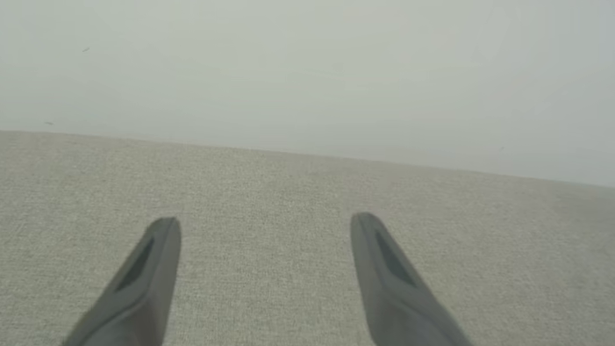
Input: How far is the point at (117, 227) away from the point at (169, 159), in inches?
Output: 5.0 inches
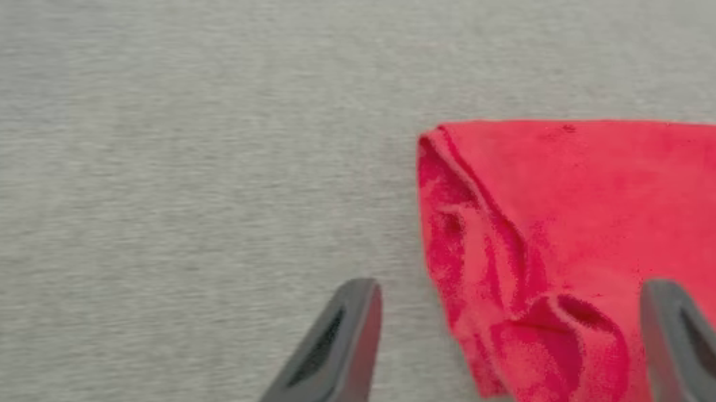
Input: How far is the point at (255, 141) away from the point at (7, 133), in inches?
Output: 3.3 inches
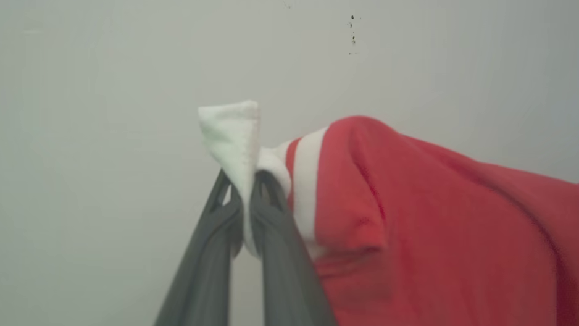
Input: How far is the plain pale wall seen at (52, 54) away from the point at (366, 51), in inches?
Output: 15.0 inches
